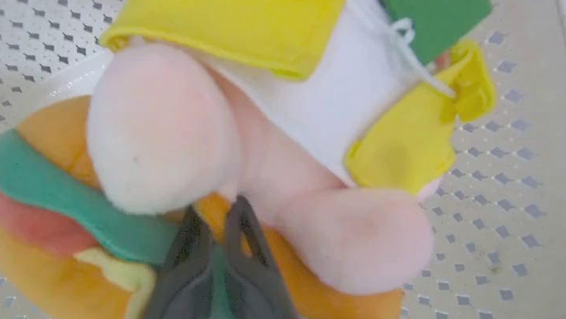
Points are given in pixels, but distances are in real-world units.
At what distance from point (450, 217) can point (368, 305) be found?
134mm

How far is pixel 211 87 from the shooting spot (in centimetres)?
9.2

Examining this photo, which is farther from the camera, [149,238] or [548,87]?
[548,87]

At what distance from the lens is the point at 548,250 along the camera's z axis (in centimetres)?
16.9

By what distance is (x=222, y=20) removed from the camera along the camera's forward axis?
3.72 inches

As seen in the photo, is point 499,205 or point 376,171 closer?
point 376,171

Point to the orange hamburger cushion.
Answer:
(57, 263)

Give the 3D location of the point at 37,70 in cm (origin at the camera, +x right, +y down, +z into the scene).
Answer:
(-15.0, -5.5, 22.2)

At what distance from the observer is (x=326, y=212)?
10.2cm

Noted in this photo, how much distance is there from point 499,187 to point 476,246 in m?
0.034

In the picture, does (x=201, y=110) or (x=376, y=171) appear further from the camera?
(x=376, y=171)

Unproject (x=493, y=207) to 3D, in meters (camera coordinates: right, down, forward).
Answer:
(0.100, 0.024, 0.199)

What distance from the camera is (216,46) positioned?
0.304 feet

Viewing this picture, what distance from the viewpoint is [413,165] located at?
119 mm

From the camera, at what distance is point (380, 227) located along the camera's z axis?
0.097m

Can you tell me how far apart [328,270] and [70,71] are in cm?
22.0

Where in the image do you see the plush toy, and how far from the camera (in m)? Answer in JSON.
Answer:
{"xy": [241, 5], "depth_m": 0.095}

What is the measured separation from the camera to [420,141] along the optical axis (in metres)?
0.117
